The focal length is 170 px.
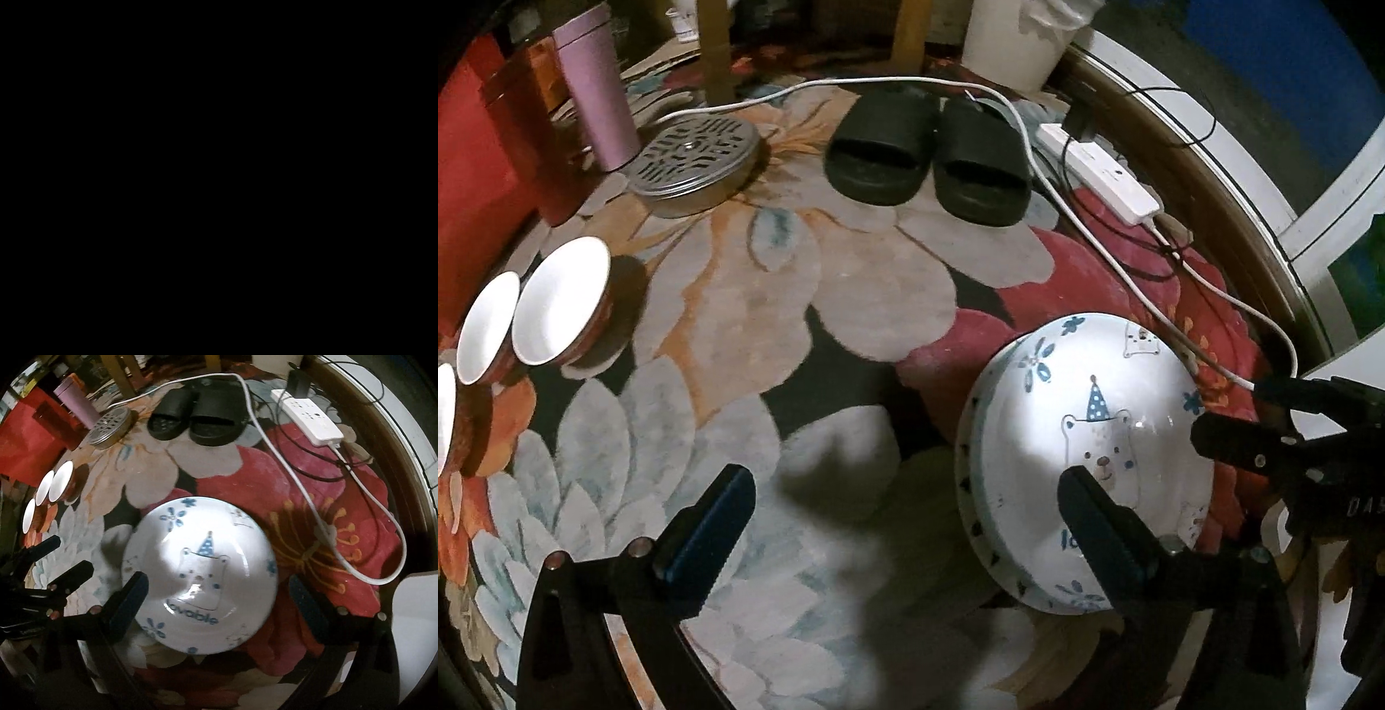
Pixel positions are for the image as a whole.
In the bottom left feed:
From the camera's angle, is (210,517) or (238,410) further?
(238,410)

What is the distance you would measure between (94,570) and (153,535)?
0.168 m

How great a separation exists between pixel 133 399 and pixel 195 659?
2.150 ft

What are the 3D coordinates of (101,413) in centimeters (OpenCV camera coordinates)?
(-40.0, -40.2, 37.3)

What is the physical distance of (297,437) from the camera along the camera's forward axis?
26.8cm

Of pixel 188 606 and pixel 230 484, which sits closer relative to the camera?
pixel 188 606

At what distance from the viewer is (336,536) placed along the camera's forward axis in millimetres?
219

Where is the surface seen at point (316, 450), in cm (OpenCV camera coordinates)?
(19.3, -15.0, 25.7)

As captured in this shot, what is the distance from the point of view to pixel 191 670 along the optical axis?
18.6 centimetres

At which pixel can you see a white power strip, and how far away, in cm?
(309,420), 24.6 cm

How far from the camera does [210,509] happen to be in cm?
19.4

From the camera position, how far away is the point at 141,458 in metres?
0.293

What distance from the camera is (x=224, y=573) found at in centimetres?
19.5

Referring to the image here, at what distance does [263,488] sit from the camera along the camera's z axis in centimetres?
25.0

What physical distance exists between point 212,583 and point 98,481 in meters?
0.328

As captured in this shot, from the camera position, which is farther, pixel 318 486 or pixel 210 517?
pixel 318 486

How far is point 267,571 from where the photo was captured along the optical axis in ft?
0.555

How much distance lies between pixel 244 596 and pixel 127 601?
5.47 inches
